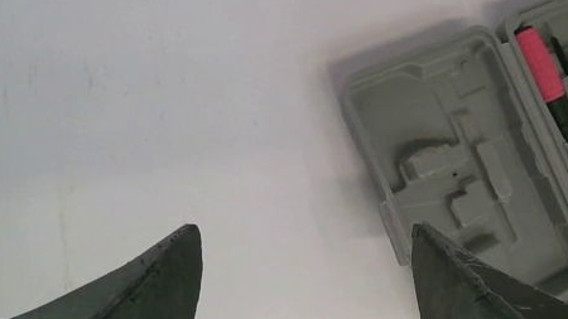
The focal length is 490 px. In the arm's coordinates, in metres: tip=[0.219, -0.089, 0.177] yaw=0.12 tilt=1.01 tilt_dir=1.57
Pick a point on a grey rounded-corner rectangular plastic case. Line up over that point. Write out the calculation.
Grey rounded-corner rectangular plastic case: at (456, 134)
Going straight down, the gripper lands at: (257, 237)
Gap right in the picture ≈ 0.137 m
Gap up in the picture ≈ 0.071 m
Picture right, in the arm's axes = (cos(yaw), sin(yaw)) = (cos(0.12), sin(0.12)) = (0.993, 0.120)
Picture up, in the arm's axes = (-sin(yaw), cos(yaw)) = (-0.120, 0.993)
Move = gap right × picture right + gap up × picture up = 0.137 × (0.993, 0.120) + 0.071 × (-0.120, 0.993) = (0.128, 0.087) m
Target = tip + move = (0.219, -0.089) + (0.128, 0.087) = (0.347, -0.002) m
Length of the move = √(0.128² + 0.087²) = 0.155 m
Already lined up (within 0.02 m)? 0.155 ≥ 0.02, so no
